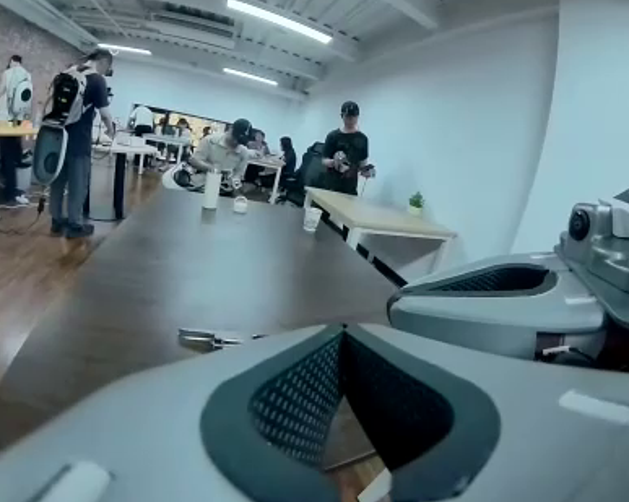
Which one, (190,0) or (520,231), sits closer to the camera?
(520,231)

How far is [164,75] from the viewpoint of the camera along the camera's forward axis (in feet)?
14.72

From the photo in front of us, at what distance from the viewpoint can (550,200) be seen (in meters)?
0.99

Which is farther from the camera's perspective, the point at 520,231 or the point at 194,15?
the point at 194,15

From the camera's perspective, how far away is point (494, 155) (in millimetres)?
1443

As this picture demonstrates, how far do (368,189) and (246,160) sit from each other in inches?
60.61

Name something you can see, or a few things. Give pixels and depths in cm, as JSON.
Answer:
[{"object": "clip", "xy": [210, 340], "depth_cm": 40.1}]

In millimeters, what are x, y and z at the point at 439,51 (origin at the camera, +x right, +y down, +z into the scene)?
(1243, -1997, 1753)

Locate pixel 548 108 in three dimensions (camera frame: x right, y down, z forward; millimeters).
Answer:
(1540, -887, 1000)

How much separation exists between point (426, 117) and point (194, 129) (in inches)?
207.92

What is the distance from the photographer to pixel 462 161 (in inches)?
67.76

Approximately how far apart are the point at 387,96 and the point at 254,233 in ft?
9.01

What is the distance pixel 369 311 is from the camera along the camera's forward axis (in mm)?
588

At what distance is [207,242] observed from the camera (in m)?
0.72

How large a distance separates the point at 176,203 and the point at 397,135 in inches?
94.70

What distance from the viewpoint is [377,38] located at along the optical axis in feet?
8.59

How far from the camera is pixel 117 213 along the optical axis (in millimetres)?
2356

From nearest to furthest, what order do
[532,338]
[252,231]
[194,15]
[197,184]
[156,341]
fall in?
1. [532,338]
2. [156,341]
3. [252,231]
4. [197,184]
5. [194,15]
